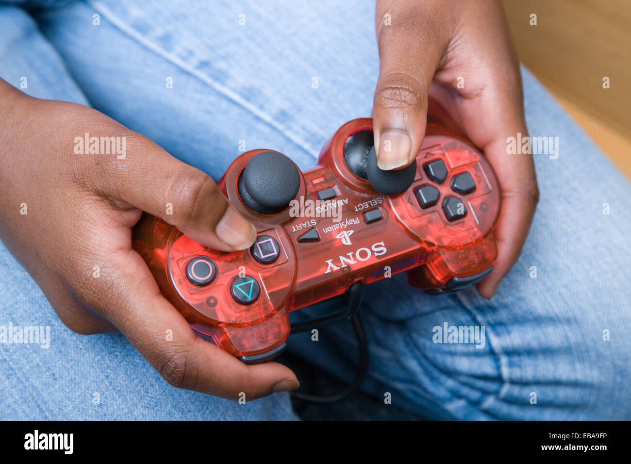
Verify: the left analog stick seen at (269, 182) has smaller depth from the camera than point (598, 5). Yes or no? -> yes
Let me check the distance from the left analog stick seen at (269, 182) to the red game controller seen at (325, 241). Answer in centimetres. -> 3.3
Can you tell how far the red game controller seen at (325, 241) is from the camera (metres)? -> 0.297
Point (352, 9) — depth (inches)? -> 14.1
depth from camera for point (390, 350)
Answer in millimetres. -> 366
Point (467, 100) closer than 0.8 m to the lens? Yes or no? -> yes
